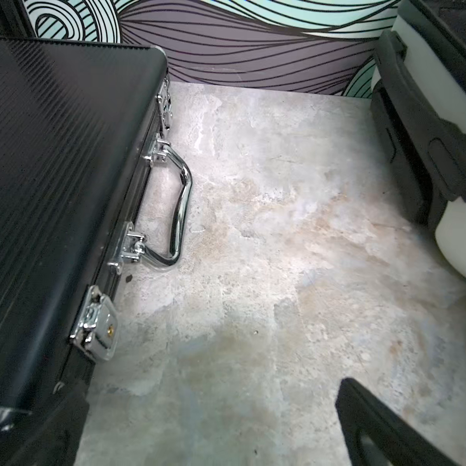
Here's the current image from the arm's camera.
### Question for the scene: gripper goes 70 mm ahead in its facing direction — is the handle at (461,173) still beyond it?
yes

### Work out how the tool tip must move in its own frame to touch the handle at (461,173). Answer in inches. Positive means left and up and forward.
[-6.2, 1.8, 4.0]

